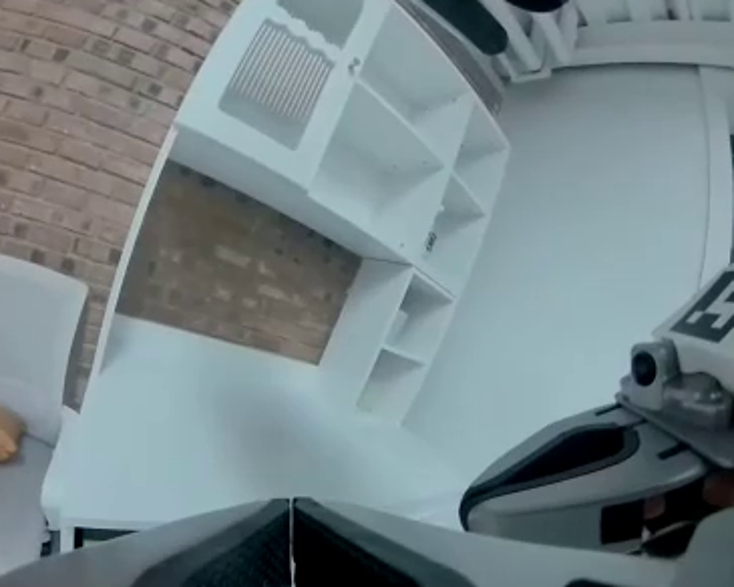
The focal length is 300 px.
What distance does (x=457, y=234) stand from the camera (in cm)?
116.0

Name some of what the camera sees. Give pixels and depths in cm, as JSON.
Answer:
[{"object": "white counter", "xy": [230, 431], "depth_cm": 47.3}]

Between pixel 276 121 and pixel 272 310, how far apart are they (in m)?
0.58

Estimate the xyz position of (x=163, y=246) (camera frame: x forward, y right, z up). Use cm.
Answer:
(71.2, -53.3, 14.9)

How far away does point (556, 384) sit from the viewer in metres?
1.07

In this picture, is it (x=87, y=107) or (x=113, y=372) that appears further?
(x=87, y=107)

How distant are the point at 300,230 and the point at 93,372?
73.5 cm

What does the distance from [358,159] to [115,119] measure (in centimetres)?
71.9

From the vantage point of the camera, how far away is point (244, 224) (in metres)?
0.86

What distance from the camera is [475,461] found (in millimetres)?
1119

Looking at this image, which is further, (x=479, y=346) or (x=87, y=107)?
(x=479, y=346)

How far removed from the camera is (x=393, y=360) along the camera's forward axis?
1.15 meters

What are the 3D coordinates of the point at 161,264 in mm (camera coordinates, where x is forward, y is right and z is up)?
(715, -545, 100)

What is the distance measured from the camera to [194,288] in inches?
30.91

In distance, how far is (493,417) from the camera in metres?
1.16

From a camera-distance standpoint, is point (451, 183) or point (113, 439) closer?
point (113, 439)

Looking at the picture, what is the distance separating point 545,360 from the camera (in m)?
1.13

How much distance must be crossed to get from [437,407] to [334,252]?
2.609 ft
